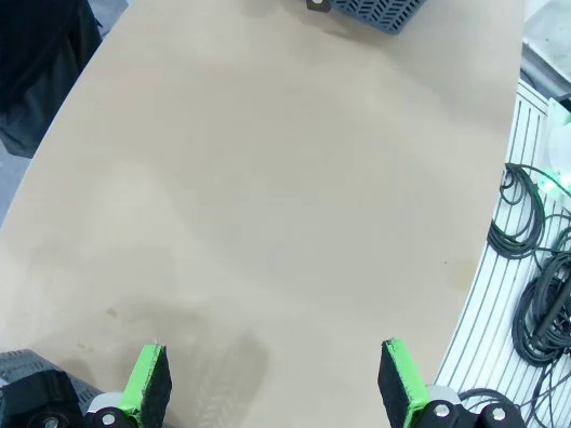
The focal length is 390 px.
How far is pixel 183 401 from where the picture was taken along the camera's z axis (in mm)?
415

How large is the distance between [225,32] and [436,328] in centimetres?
48.3

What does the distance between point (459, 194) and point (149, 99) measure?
42.8 centimetres

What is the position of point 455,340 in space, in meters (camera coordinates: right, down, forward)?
(0.301, 0.220, 0.618)

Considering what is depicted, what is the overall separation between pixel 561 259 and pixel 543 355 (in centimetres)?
19.1

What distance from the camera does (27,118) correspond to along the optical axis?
1.877ft

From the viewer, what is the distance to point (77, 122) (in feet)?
1.462

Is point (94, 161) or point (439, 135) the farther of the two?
point (439, 135)

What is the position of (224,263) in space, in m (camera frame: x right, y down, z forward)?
(-0.070, 0.057, 0.447)

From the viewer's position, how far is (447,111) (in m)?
0.521

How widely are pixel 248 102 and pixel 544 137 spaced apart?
65.8cm

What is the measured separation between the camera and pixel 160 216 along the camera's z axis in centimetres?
44.4

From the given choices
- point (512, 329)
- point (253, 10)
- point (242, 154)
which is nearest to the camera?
point (242, 154)

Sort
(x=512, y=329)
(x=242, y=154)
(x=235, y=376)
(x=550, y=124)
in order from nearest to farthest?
(x=235, y=376)
(x=242, y=154)
(x=512, y=329)
(x=550, y=124)

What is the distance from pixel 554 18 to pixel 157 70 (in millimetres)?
1807

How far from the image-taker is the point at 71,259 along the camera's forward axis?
0.421m

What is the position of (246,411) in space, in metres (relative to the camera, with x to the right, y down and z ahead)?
(-0.045, 0.234, 0.424)

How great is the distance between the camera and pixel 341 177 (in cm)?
48.2

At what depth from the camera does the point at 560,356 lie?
0.622m

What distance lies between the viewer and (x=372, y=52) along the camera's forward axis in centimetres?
51.8

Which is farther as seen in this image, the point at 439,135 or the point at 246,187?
the point at 439,135

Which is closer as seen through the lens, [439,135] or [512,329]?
[439,135]

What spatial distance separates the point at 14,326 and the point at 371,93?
0.561m
